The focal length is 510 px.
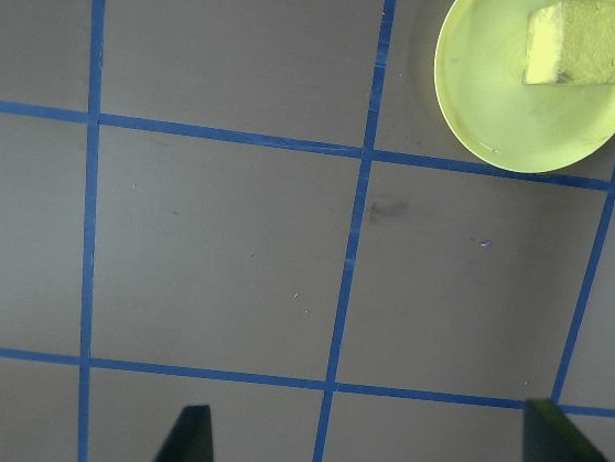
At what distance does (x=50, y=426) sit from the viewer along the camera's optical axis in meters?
0.532

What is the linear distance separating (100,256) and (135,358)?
0.109m

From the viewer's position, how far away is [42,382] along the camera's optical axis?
0.519m

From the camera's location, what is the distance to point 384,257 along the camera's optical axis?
0.486m

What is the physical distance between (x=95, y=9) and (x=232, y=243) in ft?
0.752

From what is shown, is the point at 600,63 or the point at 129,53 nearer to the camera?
the point at 600,63

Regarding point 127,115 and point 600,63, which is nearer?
point 600,63

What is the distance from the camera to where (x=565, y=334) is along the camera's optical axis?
20.06 inches

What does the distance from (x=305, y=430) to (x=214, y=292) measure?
0.583 feet

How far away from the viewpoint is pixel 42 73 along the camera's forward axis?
0.441 m

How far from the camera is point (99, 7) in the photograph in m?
0.427

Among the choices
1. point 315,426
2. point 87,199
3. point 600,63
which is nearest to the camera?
point 600,63

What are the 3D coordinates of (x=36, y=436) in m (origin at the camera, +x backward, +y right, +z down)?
(-0.535, -0.277, 0.210)

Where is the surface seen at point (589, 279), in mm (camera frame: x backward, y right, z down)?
(-494, 278, 48)

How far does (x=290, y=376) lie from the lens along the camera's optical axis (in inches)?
20.43

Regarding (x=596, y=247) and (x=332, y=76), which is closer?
(x=332, y=76)

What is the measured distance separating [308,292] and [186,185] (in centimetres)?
15.2

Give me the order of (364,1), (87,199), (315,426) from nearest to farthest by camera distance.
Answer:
(364,1) < (87,199) < (315,426)

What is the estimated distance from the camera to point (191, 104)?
448 millimetres

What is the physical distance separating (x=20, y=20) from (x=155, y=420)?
39.3cm

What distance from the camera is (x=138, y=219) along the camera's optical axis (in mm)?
475

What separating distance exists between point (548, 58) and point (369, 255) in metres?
0.226

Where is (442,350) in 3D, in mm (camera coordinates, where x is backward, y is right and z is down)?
(-513, 137, 120)
